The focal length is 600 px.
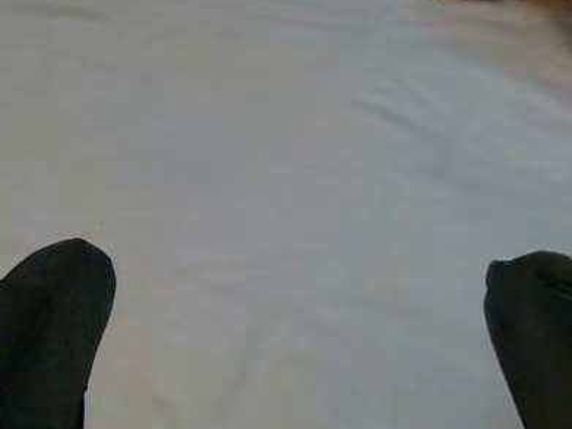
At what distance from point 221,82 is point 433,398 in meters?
0.290

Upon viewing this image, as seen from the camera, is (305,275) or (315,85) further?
(315,85)

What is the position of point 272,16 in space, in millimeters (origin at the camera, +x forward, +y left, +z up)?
(529, 12, 172)

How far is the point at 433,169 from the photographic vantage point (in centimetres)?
36.0

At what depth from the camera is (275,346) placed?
28.0 cm

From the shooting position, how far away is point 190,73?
47.3 centimetres

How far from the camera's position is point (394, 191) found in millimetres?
349

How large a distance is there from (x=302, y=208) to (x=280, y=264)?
43mm

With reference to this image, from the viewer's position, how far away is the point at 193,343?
0.283 metres

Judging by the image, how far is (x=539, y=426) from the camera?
8.6 centimetres

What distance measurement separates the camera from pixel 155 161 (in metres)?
0.393

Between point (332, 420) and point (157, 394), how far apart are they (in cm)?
7.9

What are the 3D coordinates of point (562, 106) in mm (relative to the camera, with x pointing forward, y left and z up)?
(390, -174, 68)

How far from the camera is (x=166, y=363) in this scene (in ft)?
0.906

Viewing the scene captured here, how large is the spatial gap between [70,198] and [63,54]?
208 mm

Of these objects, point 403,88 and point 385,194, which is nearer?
point 385,194

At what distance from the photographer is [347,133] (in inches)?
15.47

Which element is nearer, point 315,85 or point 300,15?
point 315,85

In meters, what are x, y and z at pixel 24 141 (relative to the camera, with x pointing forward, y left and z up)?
(0.430, 0.192, 0.053)

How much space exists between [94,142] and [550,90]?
12.20 inches

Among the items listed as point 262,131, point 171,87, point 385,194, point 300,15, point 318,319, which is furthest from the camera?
point 300,15

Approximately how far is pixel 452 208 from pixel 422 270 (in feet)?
0.159

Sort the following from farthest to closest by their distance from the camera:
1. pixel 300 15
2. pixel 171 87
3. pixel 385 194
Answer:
pixel 300 15, pixel 171 87, pixel 385 194
